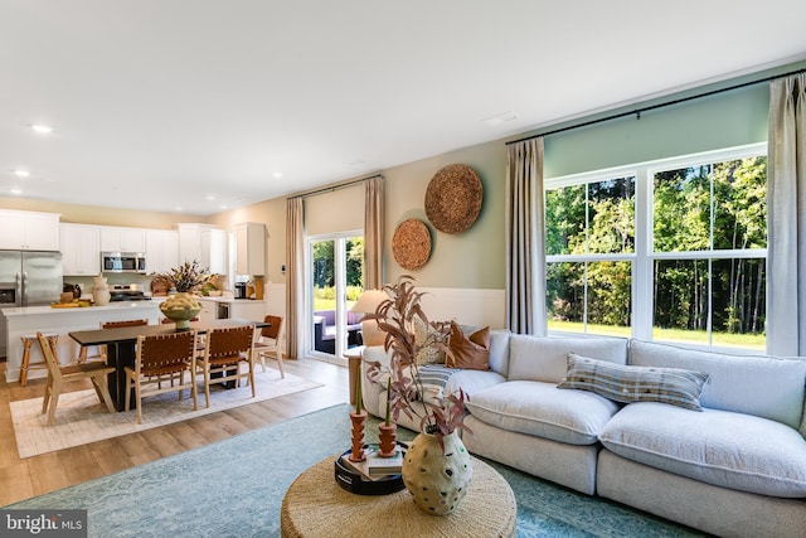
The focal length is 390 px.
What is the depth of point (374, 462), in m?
1.815
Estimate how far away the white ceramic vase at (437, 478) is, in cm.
153.9
